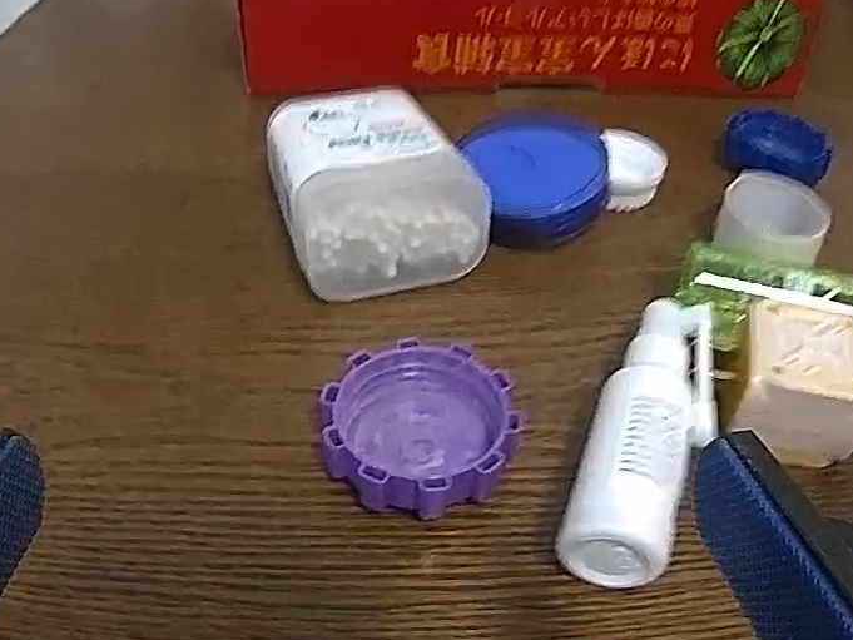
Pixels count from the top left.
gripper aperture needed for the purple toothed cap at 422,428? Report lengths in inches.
Maybe 2.1 in.

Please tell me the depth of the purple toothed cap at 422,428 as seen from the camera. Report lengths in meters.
Estimated at 0.202 m.

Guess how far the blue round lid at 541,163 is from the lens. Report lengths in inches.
Roughly 11.6 in from the viewpoint.

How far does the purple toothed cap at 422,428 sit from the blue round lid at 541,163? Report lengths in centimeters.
13.1 cm

